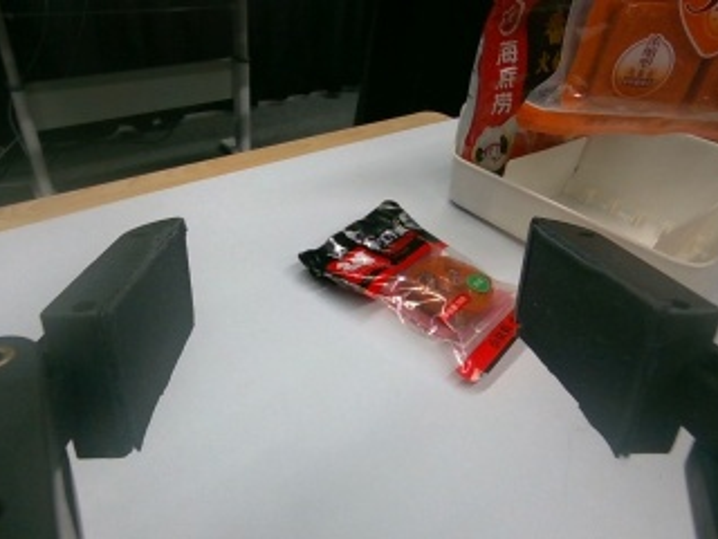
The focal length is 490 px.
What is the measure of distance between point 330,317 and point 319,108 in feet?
8.00

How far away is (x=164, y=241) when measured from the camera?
0.09 metres

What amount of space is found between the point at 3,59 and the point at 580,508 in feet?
5.49

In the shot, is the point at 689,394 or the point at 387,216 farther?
the point at 387,216

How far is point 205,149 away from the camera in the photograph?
205.2cm

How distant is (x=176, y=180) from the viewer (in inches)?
18.62

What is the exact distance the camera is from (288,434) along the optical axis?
0.26 m

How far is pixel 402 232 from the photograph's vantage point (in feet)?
1.33

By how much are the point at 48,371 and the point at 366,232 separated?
340 mm

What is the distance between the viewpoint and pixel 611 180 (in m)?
0.48

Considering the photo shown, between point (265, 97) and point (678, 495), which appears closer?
point (678, 495)

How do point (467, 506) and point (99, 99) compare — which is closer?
point (467, 506)

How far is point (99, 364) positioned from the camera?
2.65 inches

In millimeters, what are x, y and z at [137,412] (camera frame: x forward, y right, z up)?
(75, -35, -23)

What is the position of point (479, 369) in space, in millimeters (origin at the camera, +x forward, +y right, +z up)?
(298, 71, -60)

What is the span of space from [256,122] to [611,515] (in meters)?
2.34

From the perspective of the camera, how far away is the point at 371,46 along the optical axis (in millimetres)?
1492

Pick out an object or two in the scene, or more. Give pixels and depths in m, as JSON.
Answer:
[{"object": "packet", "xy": [422, 286], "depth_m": 0.341}]
